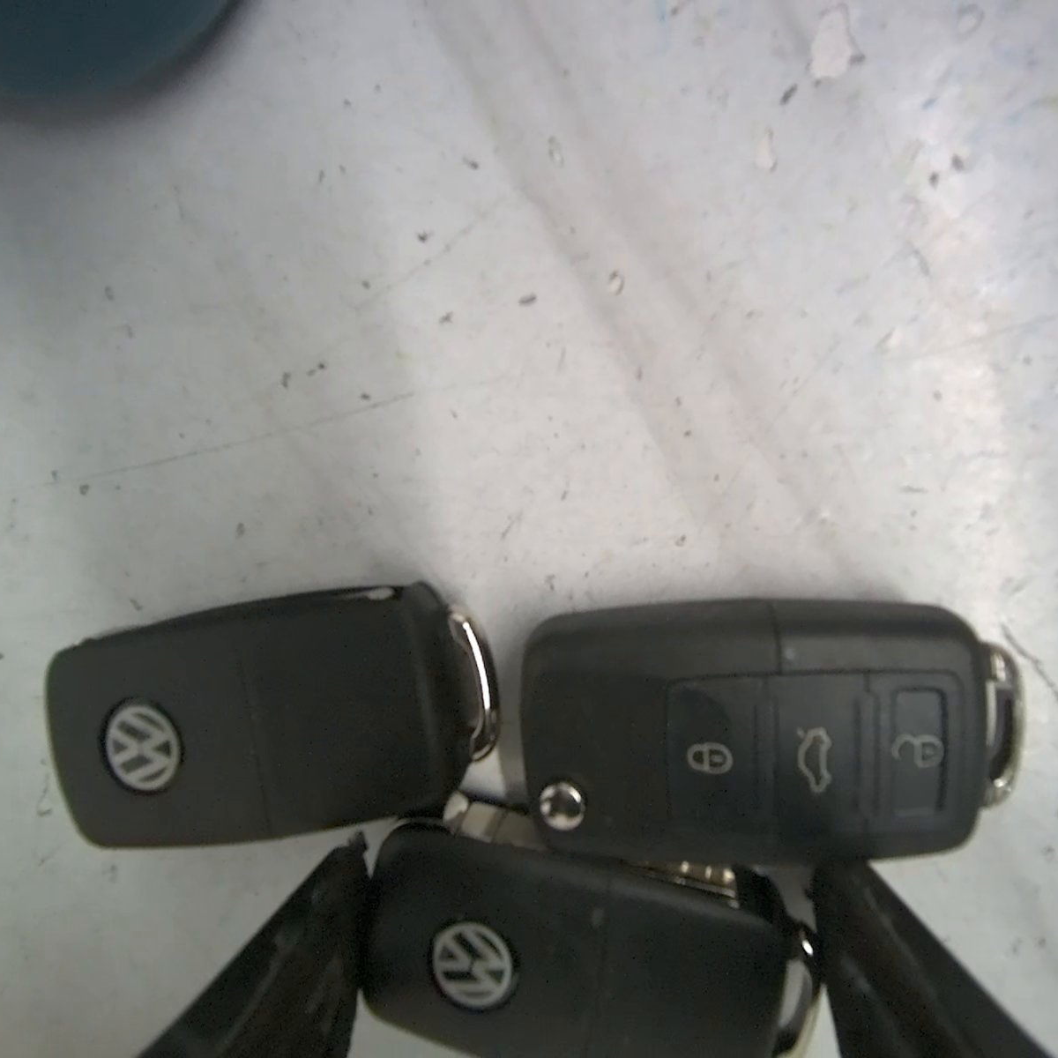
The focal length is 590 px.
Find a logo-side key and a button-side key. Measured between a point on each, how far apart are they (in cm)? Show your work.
Logo-side key: at (256, 734), depth: about 8.3 cm
Button-side key: at (758, 734), depth: about 7.7 cm
Difference across the image: about 6.9 cm
Depth difference = 8.3 - 7.7 = 0.6 cm
Straight-line distance = sqrt(difference across the image^2 + depth difference^2) = sqrt(6.9^2 + 0.6^2) = 6.9 cm
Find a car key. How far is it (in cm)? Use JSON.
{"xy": [577, 954], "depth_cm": 8.1}
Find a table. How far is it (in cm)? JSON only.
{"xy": [622, 273], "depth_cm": 8.8}
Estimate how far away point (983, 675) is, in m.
0.075
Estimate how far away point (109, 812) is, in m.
0.087
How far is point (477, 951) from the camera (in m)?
0.082
